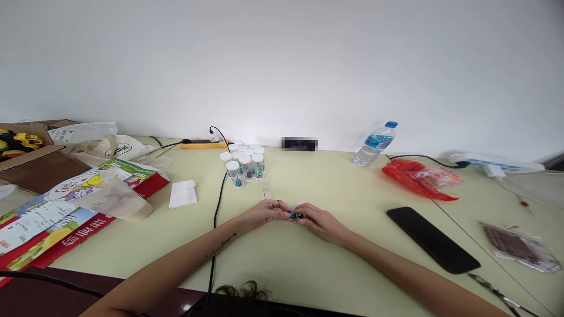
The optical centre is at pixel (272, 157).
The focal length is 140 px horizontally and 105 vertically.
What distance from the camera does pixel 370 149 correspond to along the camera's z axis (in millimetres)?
527

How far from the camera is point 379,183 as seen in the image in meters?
0.484

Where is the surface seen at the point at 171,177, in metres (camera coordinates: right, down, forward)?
(-0.359, 0.095, 0.493)

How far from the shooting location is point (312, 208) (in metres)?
0.331

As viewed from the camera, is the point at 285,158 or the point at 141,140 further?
the point at 141,140

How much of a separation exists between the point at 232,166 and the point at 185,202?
197 mm

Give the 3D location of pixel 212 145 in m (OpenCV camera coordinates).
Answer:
(-0.283, -0.072, 0.659)

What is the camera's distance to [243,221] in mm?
311

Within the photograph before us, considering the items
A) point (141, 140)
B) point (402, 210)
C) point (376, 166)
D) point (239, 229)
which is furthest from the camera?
point (141, 140)

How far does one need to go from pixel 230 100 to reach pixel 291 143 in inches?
20.10

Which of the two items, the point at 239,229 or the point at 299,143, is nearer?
the point at 239,229

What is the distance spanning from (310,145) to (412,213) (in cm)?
42.6

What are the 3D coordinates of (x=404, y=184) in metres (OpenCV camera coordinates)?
(0.428, 0.121, 0.450)

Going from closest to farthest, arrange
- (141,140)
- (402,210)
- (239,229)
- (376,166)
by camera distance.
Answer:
(239,229) < (402,210) < (376,166) < (141,140)

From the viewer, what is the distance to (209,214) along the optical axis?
14.51 inches

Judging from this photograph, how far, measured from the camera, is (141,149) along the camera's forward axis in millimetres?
583

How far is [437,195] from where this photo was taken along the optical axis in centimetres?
42.3

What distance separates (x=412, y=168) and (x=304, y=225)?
0.499 m

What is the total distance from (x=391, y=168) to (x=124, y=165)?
2.799ft

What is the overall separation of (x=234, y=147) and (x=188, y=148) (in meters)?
0.329

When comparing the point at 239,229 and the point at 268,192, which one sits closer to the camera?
the point at 239,229

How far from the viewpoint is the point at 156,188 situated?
0.440 meters

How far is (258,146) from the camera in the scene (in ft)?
1.510
